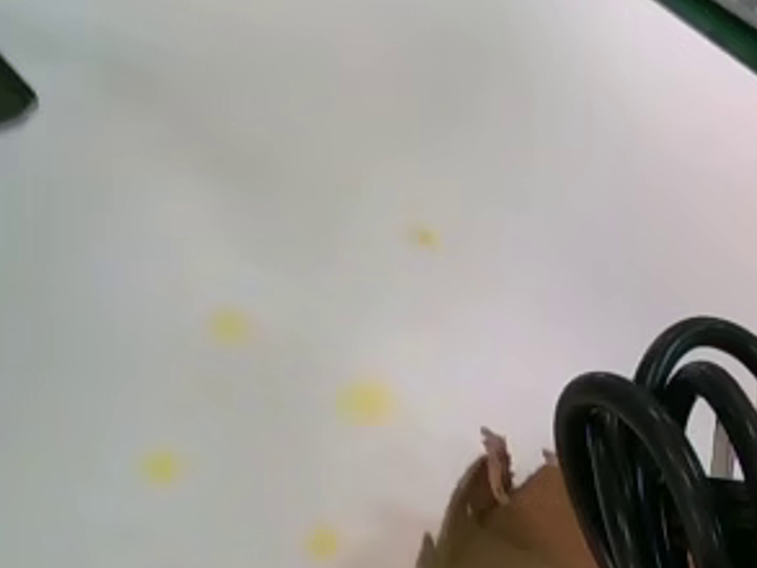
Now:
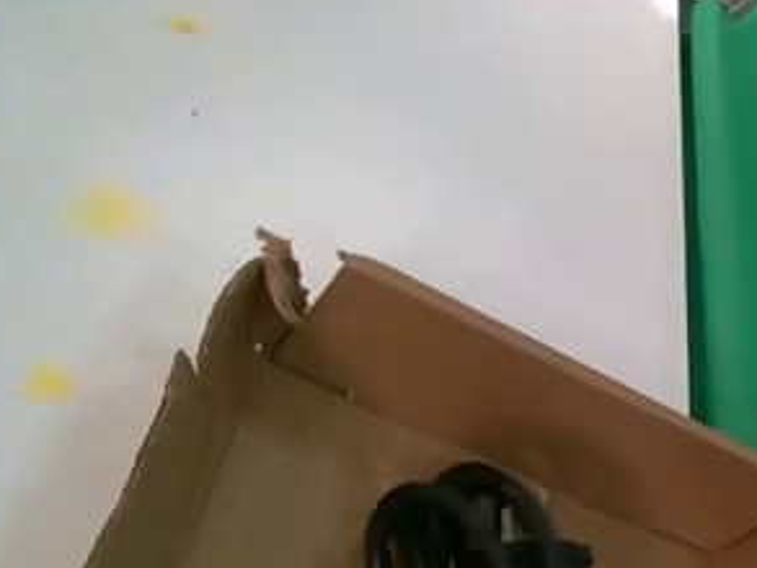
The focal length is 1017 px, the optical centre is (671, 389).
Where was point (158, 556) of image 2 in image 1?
out of view
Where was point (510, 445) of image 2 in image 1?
out of view
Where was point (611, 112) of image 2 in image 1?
out of view
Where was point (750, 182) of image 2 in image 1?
out of view
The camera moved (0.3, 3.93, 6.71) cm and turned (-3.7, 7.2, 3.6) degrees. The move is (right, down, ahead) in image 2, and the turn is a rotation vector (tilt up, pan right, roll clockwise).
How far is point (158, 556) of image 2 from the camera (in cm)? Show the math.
In image 1: out of view, so can't triangulate
Depth by eye ~ 23.4 cm
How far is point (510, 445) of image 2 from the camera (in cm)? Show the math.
In image 1: out of view, so can't triangulate
Depth by eye ~ 32.0 cm
